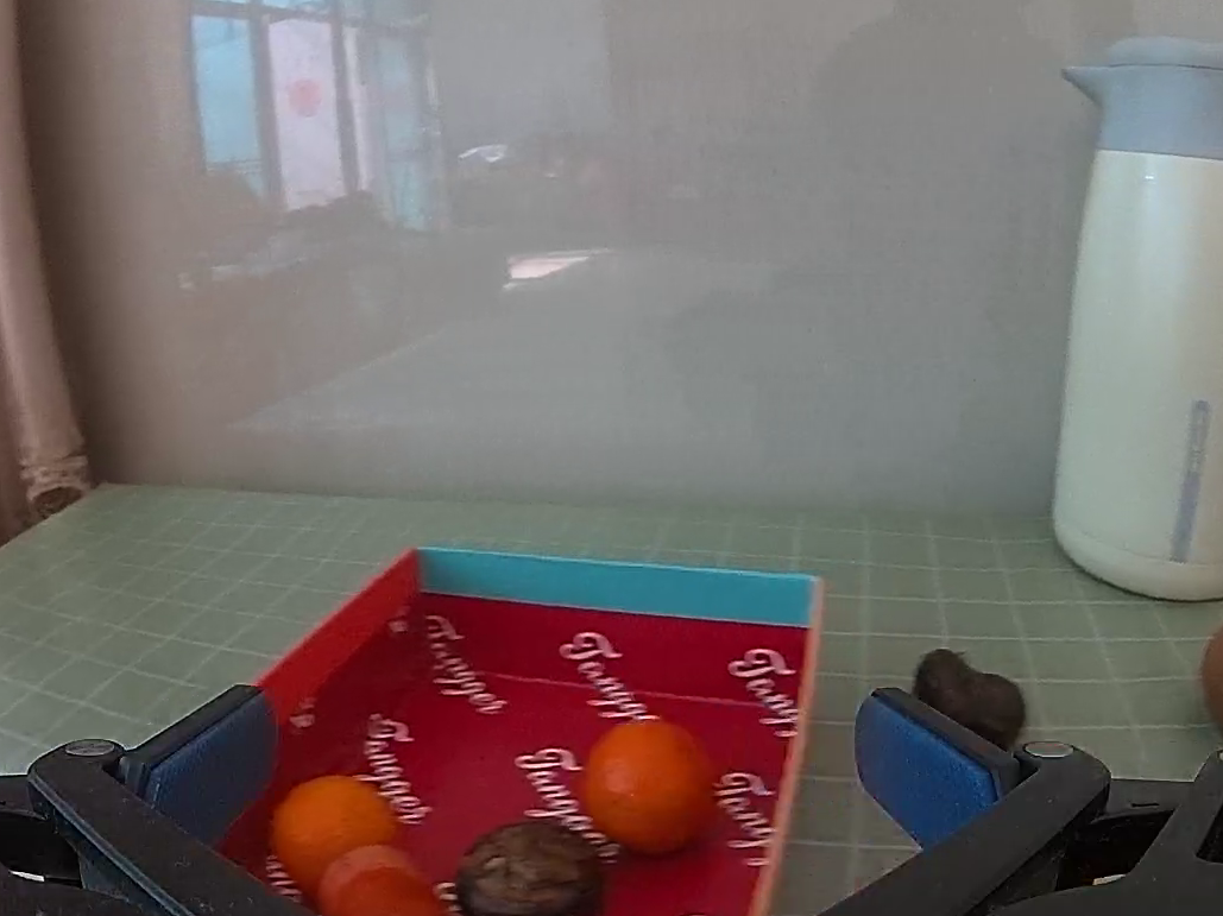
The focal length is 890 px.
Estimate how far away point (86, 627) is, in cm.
42.2
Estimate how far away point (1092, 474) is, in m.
0.372
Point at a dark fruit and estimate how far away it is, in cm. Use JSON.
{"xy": [525, 879], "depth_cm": 22.2}
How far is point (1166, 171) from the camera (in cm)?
30.7
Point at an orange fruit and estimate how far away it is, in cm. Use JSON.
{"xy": [644, 772], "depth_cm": 24.9}
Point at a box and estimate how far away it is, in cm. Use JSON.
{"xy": [466, 681], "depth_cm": 36.0}
